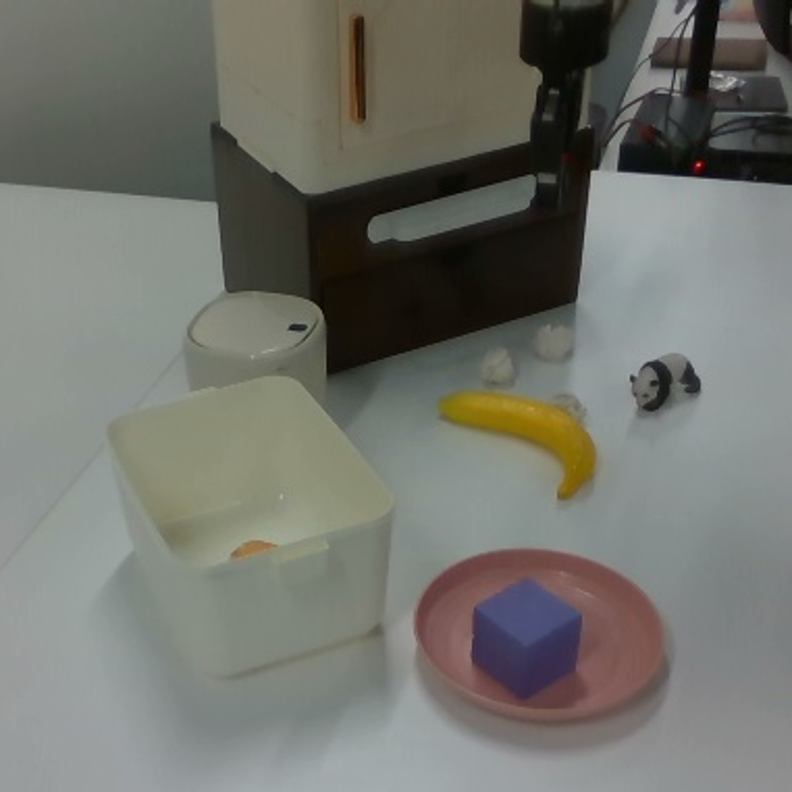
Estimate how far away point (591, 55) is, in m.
1.050
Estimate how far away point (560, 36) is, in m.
1.038
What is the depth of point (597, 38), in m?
1.043
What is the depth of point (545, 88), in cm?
106.6
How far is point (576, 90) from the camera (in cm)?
108.2
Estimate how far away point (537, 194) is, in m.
1.140
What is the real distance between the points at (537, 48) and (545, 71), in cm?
2.0
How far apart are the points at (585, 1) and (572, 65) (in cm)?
5.4
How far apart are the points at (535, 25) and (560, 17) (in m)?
0.033
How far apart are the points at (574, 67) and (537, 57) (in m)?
0.032
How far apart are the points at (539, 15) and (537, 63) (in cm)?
3.9
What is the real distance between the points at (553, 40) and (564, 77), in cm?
3.2
